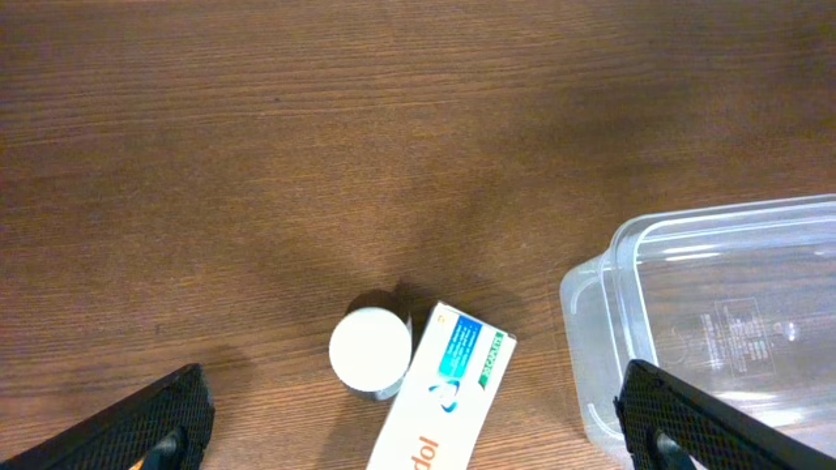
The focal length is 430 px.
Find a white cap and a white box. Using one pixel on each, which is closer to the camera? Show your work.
White cap: pixel (370, 347), depth ~ 15.3 cm
White box: pixel (427, 436), depth ~ 22.1 cm
Depths: 15.3 < 22.1
Answer: white cap
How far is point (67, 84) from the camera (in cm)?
29.4
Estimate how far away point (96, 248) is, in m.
0.27
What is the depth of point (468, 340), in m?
0.23
